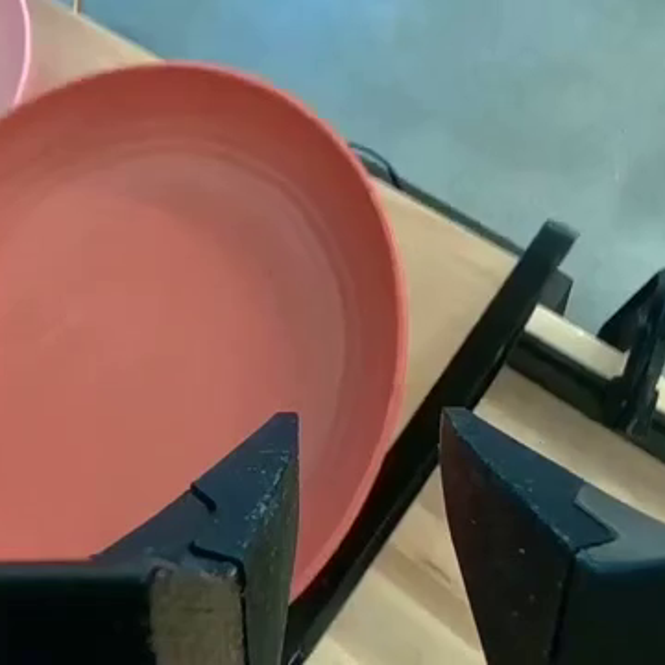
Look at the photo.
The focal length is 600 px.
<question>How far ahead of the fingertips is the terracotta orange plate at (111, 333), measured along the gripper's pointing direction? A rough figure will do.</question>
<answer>10 centimeters</answer>
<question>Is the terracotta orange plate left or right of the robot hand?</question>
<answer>left</answer>
